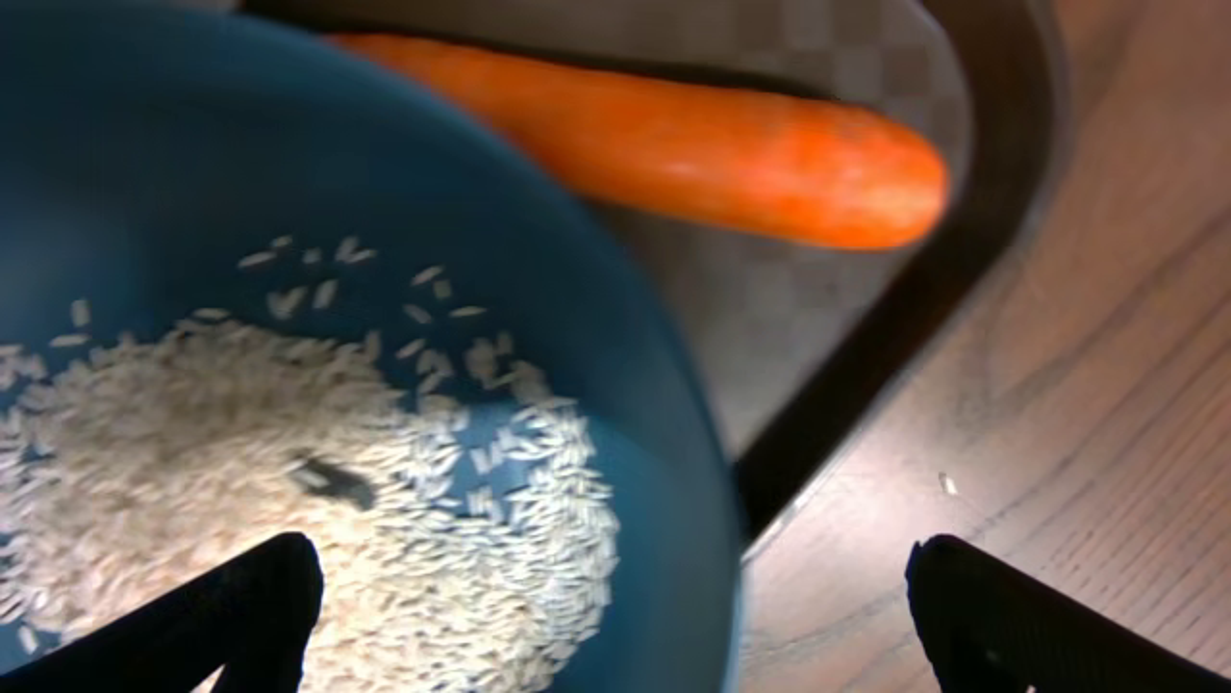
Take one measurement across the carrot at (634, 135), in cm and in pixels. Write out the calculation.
Real size ~ 2.6 cm
Opposite edges: (624, 202), (643, 77)
Size in pixels = sqrt((643 - 624)**2 + (202 - 77)**2) = 126 px
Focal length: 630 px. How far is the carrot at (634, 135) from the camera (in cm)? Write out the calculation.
Depth = focal length * real size / size in pixels = 630 * 2.6 / 126 = 13.0 cm
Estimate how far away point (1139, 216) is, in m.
0.165
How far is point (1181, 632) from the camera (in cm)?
19.1
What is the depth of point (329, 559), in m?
0.150
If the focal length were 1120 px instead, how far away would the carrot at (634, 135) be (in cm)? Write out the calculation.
Depth = focal length * real size / size in pixels = 1120 * 2.6 / 126 = 23.1 cm
